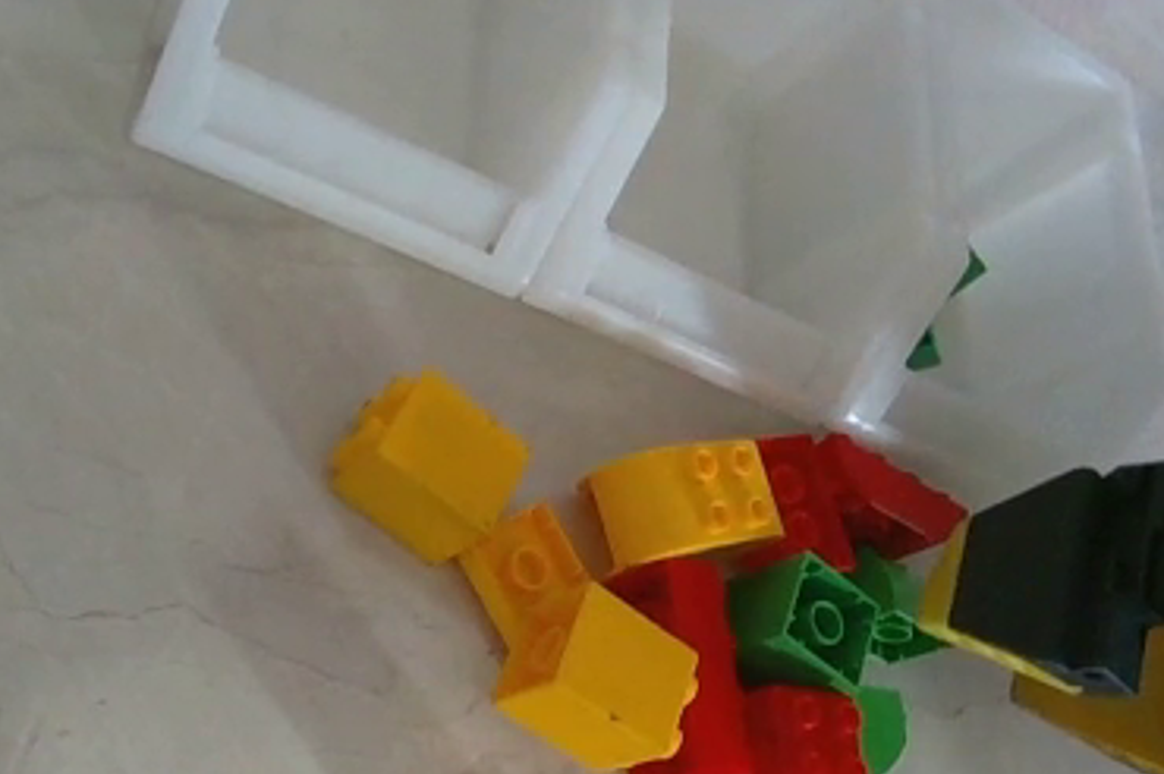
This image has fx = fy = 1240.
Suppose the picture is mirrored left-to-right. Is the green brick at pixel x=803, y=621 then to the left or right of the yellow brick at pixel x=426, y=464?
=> left
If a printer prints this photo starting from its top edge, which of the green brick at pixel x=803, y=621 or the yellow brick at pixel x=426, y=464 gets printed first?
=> the yellow brick
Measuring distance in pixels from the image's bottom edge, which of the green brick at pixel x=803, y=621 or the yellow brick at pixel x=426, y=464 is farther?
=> the yellow brick
